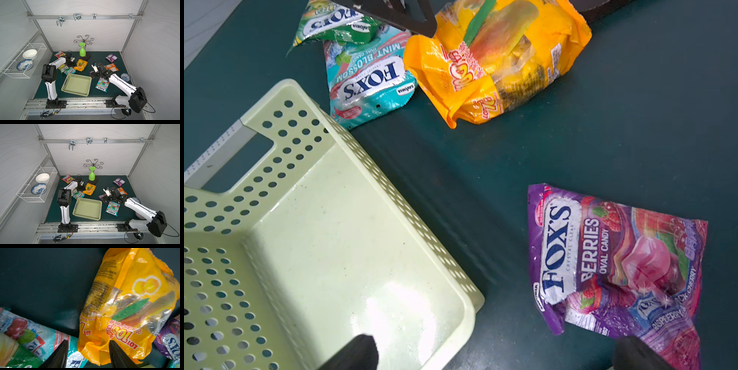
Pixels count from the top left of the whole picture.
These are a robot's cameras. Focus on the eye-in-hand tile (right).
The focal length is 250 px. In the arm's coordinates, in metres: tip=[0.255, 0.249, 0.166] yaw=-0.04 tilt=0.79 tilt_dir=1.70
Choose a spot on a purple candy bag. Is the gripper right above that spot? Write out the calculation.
Purple candy bag: pixel (616, 268)
Spot straight below the gripper: (519, 316)
Offset right in the image ~ 0.080 m
Offset up in the image ~ 0.037 m
Image right, in the arm's axes = (cos(yaw), sin(yaw)) = (cos(-0.04), sin(-0.04)) = (0.999, -0.040)
Image up, in the arm's axes = (-sin(yaw), cos(yaw)) = (0.040, 0.999)
Move = offset right * image right + offset up * image up = 0.080 * (0.999, -0.040) + 0.037 * (0.040, 0.999) = (0.081, 0.034) m
Goal = tip + move = (0.255, 0.249) + (0.081, 0.034) = (0.336, 0.283) m
Length of the move = sqrt(0.081**2 + 0.034**2) = 0.088 m
Lined up (within 0.02 m)? 0.088 >= 0.02, so no
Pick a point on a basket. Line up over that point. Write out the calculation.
Basket: pixel (205, 230)
Spot straight below the gripper: (519, 316)
Offset right in the image ~ -0.357 m
Offset up in the image ~ 0.081 m
Image right, in the arm's axes = (cos(yaw), sin(yaw)) = (cos(-0.04), sin(-0.04)) = (0.999, -0.040)
Image up, in the arm's axes = (-sin(yaw), cos(yaw)) = (0.040, 0.999)
Move = offset right * image right + offset up * image up = -0.357 * (0.999, -0.040) + 0.081 * (0.040, 0.999) = (-0.353, 0.095) m
Goal = tip + move = (0.255, 0.249) + (-0.353, 0.095) = (-0.098, 0.344) m
Length of the move = sqrt((-0.353)**2 + 0.095**2) = 0.366 m
Lined up before moving (within 0.02 m)? 0.366 >= 0.02, so no
